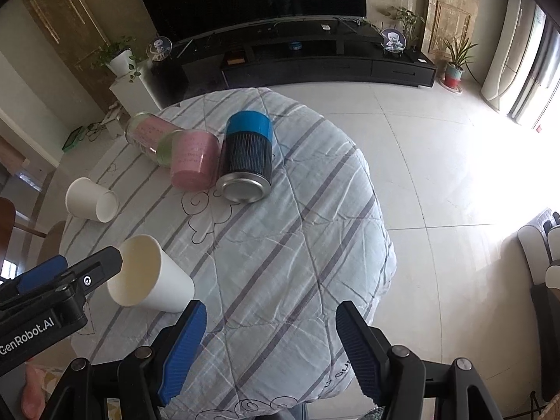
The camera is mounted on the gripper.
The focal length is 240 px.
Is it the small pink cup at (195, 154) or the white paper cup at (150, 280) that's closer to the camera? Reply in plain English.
In the comparison between the small pink cup at (195, 154) and the white paper cup at (150, 280), the closer to the camera is the white paper cup.
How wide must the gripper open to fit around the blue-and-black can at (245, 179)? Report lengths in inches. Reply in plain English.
The physical width of the blue-and-black can at (245, 179) comes out to 2.4 inches.
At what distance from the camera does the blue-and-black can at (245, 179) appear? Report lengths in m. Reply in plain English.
The blue-and-black can at (245, 179) lies at roughly 0.252 meters from the camera.
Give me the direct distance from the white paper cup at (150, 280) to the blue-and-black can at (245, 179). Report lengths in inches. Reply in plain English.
The white paper cup at (150, 280) and the blue-and-black can at (245, 179) are 5.6 inches apart.
